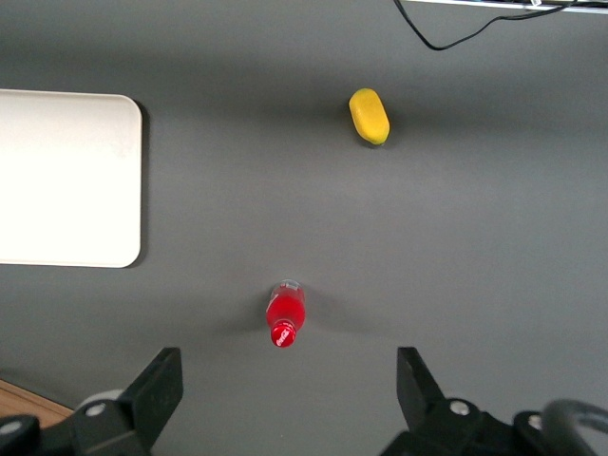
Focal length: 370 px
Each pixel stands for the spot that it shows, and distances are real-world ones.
Q1. how far is it pixel (x=556, y=150) to pixel (x=56, y=74)
A1. 80.1 cm.

Q2. From where this photo was taken, how far away is pixel (x=100, y=320)?
A2. 58.4 cm.

Q3. Range to the tray?
A3. 56.8 cm.

Q4. Where in the image do you see the bottle, and how far from the camera (in centimetres)?
A4. (x=286, y=314), 44.9 cm

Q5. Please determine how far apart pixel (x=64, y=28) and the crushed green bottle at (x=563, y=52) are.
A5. Can't see any crushed green bottle.

